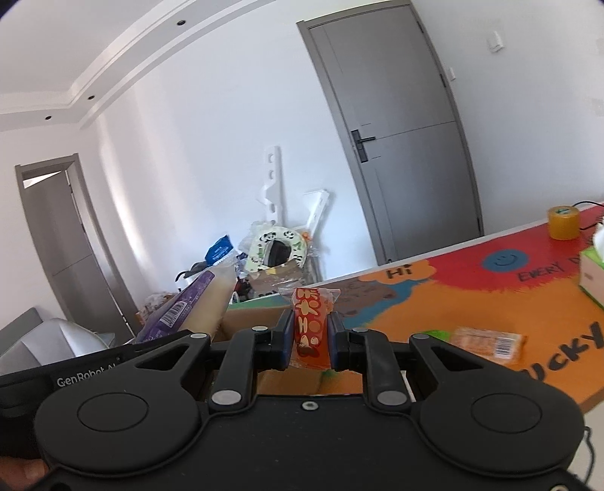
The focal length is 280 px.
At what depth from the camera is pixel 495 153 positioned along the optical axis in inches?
49.56

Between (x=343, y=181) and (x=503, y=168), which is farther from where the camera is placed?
(x=343, y=181)

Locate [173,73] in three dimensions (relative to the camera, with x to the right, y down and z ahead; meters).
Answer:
(-1.094, -1.411, 1.732)

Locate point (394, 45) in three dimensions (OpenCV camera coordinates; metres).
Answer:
(0.567, -1.382, 1.484)

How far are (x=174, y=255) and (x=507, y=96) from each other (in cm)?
260.1

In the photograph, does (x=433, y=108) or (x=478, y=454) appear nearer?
(x=478, y=454)

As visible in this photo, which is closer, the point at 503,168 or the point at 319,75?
the point at 503,168

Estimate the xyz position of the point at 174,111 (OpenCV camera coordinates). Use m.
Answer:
(-1.078, -1.087, 1.849)

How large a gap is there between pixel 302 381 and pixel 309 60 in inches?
76.85

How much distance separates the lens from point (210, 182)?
6.562 feet

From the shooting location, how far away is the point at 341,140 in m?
1.773

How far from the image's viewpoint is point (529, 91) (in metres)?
0.722

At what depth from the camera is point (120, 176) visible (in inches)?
82.82

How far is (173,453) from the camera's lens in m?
0.036

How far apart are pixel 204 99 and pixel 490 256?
6.865 ft

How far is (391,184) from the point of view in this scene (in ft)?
5.976

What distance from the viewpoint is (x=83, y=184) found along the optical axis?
2.017 meters

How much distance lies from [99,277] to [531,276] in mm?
3040

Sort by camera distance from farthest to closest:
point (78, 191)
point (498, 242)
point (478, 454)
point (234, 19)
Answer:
1. point (78, 191)
2. point (234, 19)
3. point (498, 242)
4. point (478, 454)

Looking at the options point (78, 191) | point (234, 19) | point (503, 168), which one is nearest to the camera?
point (503, 168)

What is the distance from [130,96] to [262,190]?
1569mm

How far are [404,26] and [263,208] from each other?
5.551 feet

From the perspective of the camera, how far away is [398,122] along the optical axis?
5.496 ft
